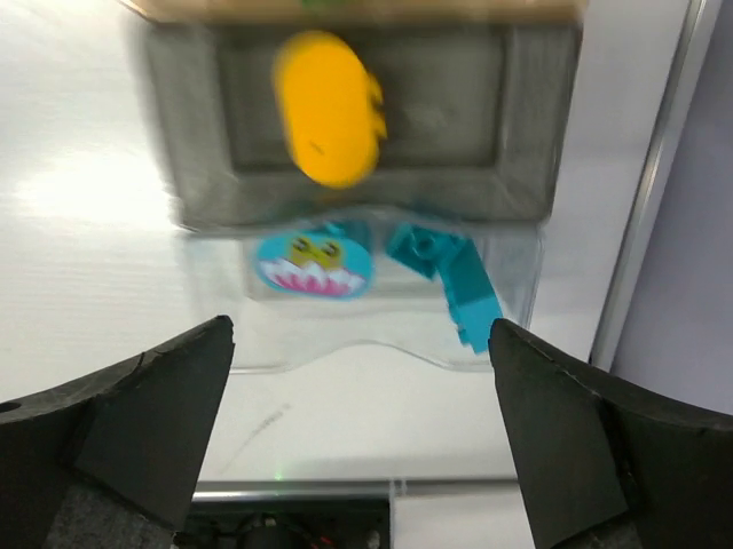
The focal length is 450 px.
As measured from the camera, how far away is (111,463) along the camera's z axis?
0.272ft

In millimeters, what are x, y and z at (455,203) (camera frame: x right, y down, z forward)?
(45, -39, 253)

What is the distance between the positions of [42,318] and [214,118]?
183mm

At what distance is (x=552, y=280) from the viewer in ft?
0.933

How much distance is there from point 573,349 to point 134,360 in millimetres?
285

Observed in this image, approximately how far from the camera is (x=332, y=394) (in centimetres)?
32.6

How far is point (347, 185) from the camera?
0.243 metres

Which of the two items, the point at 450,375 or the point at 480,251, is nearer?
the point at 480,251

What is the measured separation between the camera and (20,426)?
0.063 m

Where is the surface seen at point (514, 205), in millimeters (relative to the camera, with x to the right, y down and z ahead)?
(67, -32, 216)

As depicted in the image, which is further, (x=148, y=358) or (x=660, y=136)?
(x=660, y=136)

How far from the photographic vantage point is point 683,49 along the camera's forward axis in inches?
8.84

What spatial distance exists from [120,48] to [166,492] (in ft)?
0.687

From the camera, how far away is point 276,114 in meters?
0.232

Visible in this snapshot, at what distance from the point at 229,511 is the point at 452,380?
225mm

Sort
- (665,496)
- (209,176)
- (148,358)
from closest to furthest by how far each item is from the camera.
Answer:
(665,496)
(148,358)
(209,176)

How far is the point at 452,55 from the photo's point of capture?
0.219 m

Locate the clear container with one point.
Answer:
(344,337)
